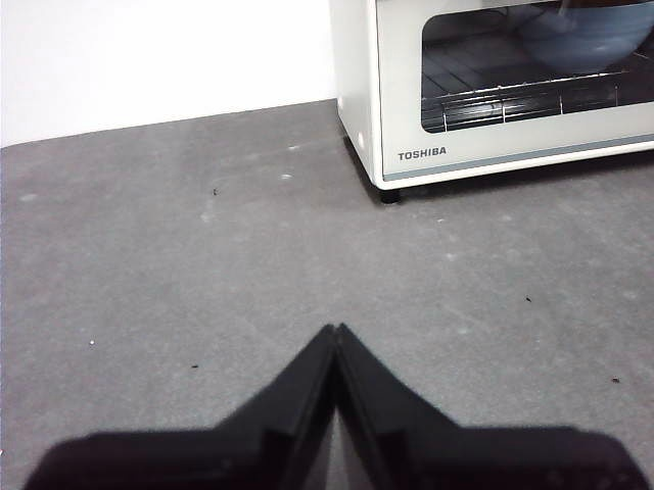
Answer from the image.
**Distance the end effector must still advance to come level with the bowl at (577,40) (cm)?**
about 29.5 cm

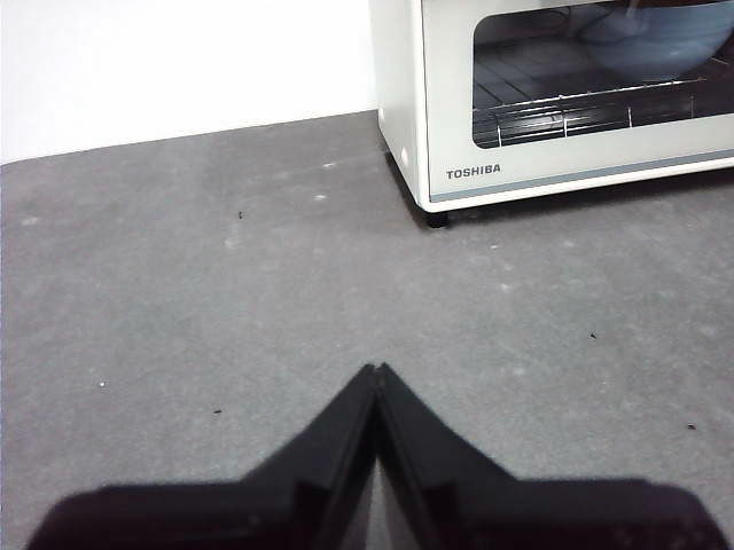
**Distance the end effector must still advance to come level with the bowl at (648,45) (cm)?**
about 29.4 cm

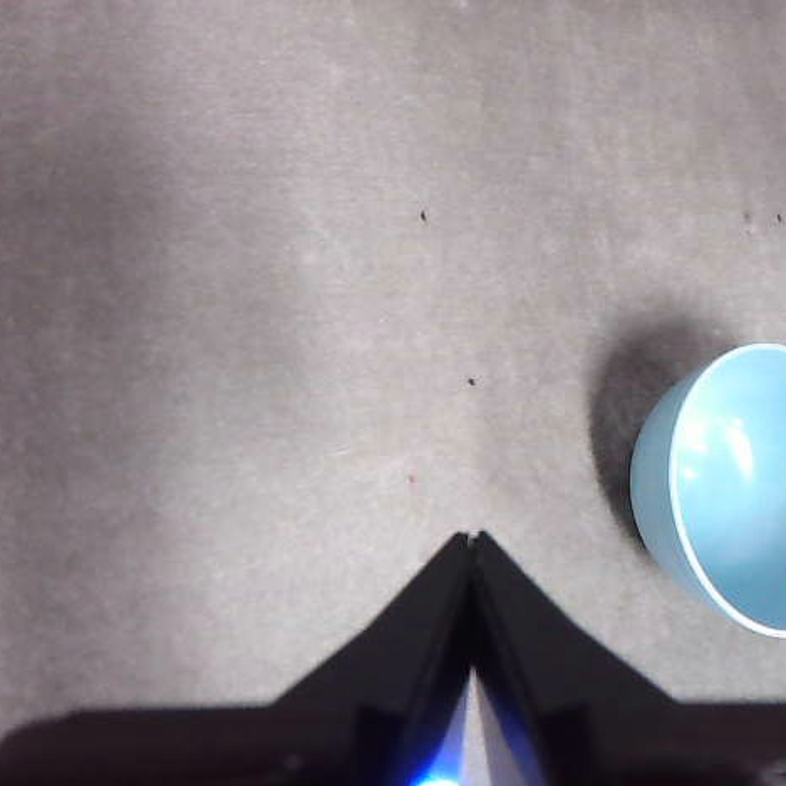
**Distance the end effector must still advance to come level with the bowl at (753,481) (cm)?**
about 23.6 cm

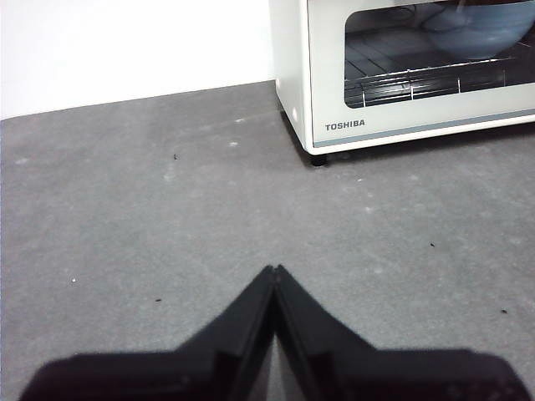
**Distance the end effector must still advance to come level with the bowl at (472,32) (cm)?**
about 29.4 cm

